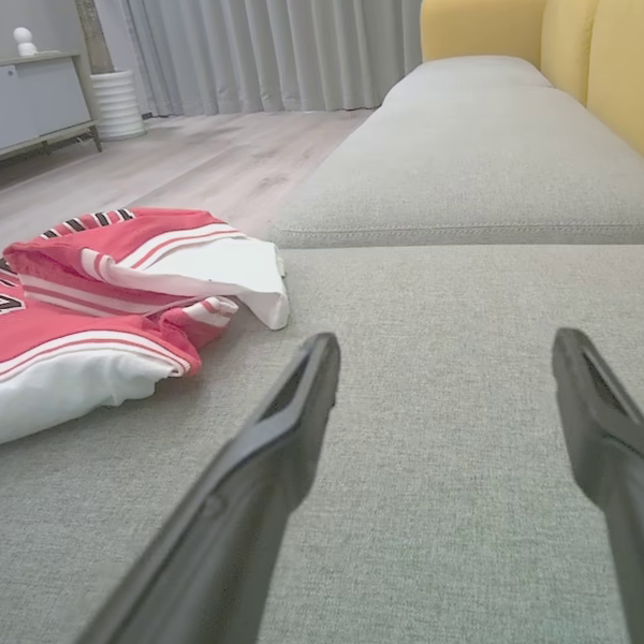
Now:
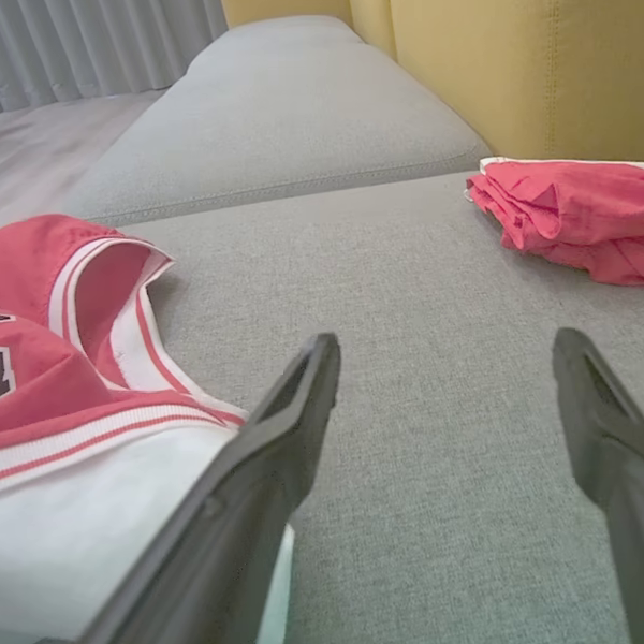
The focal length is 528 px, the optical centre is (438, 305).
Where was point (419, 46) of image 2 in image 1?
[618, 98]
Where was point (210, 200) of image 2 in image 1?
[411, 231]
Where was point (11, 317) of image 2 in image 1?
moved
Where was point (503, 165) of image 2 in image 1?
out of view
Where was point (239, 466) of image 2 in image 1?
on the gripper
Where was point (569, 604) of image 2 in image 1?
out of view
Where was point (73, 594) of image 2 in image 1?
out of view
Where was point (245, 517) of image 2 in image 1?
on the gripper
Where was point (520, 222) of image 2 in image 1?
out of view
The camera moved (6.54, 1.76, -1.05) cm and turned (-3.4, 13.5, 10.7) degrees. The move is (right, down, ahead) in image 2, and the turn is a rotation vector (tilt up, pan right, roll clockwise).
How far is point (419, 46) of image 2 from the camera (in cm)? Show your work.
In image 1: (618, 98)
Lens distortion: small
Without the rotation = (618, 98) rotated by (3.4, -13.5, -10.7) degrees = (448, 52)
Shift in x = 448 − 419 = 29 px
Pixels from centre = 448 − 438 = 10 px
Depth = (focal length × move right − pixels from centre × move ahead) ÷ shift = (528 × 6.54 − 10 × (-1.05)) ÷ 29 = (3453.12 − (-10.5)) ÷ 29 = 3463.62 ÷ 29 = 119.4 cm
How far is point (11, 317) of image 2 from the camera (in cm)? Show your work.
In image 1: it moved, so can't triangulate
Estimated depth ≈ 22.1 cm
